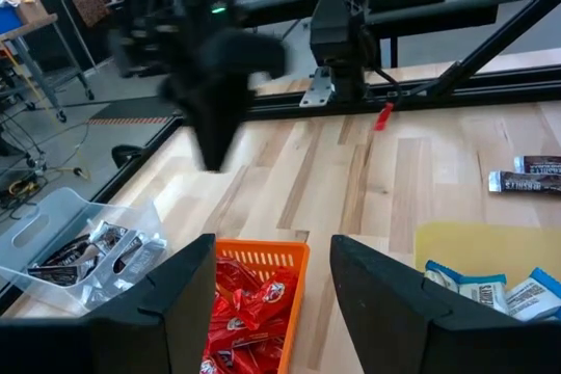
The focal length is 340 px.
A person stands across from the camera looking straight at it. To that person, is the dark brown candy bar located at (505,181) on the right or left side of the red candy located at (258,305)? left
If rows were numbered upward starting from the bottom edge, which of the red candy located at (258,305) or the dark brown candy bar would be in a lower-numbered row? the red candy
If I want to set a napkin beside the red candy located at (258,305) on the side away from the dark brown candy bar, which side of the red candy located at (258,305) is that in the image, right or left? left
